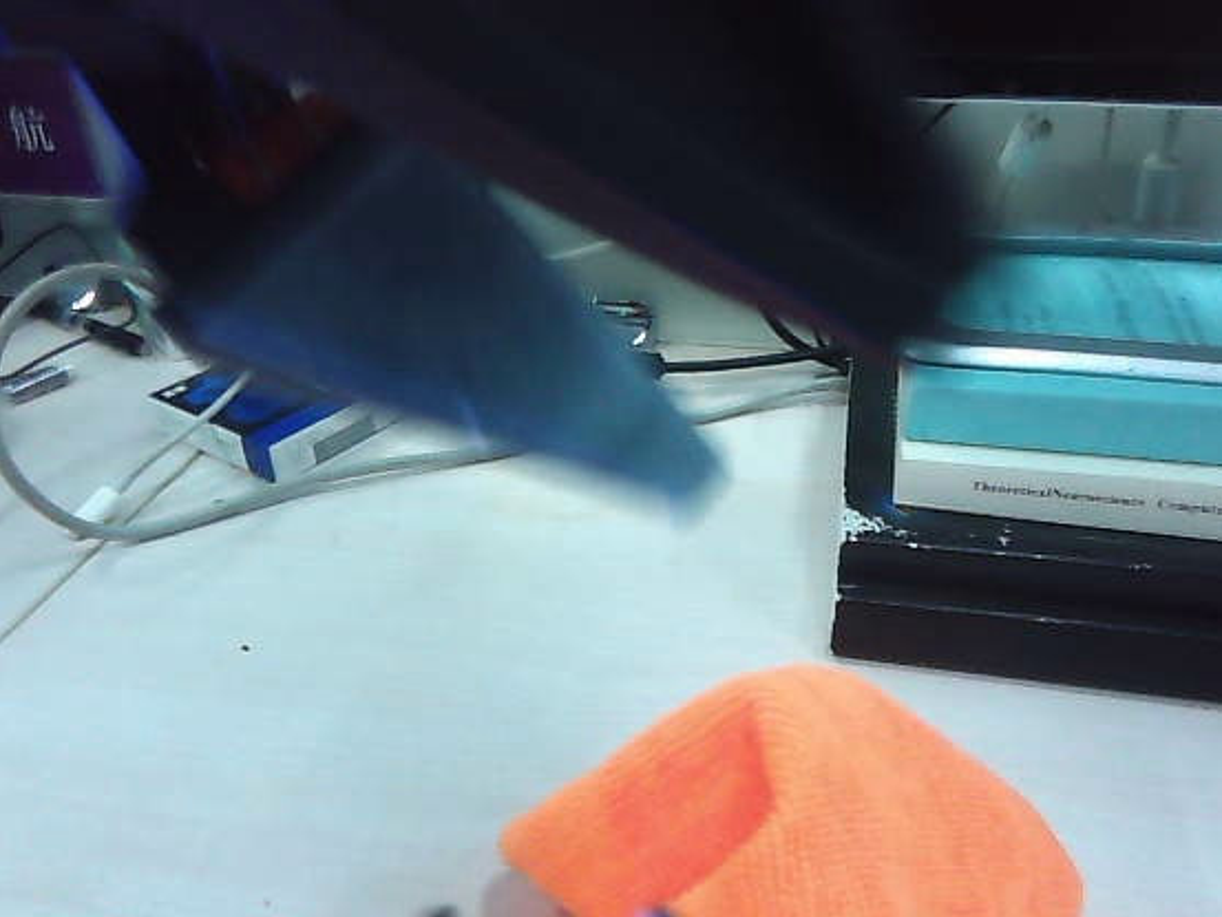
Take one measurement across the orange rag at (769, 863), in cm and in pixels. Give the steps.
Physical size ≈ 14.6 cm
Edge pixels: (511, 863), (1070, 863)
Size in pixels = 1070 - 511 = 559 px
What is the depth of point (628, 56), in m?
0.06
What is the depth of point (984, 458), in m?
0.37
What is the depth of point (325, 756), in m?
0.35
